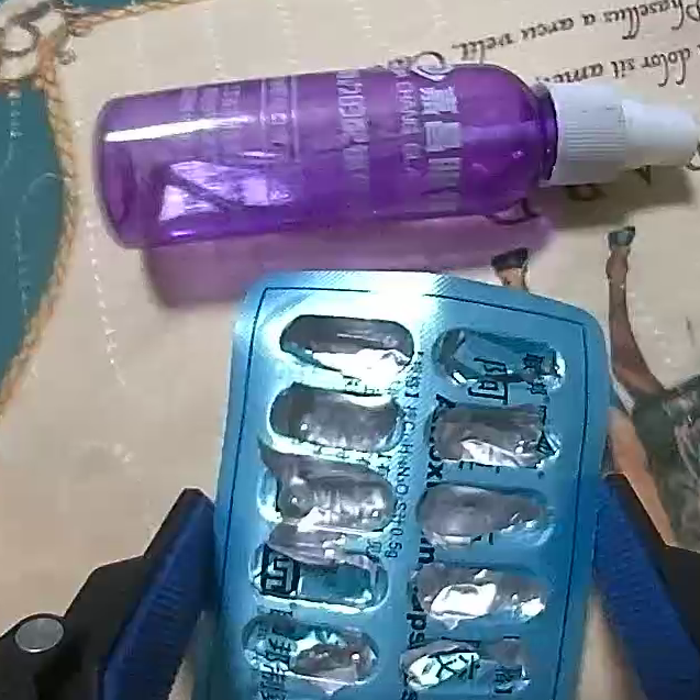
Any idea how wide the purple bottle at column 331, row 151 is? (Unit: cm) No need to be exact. 3 centimeters
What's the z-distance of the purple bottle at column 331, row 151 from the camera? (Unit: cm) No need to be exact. 12 centimeters
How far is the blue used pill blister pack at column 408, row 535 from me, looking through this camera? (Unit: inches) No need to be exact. 4 inches
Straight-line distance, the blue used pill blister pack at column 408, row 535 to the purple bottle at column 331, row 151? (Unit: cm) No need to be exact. 7 centimeters
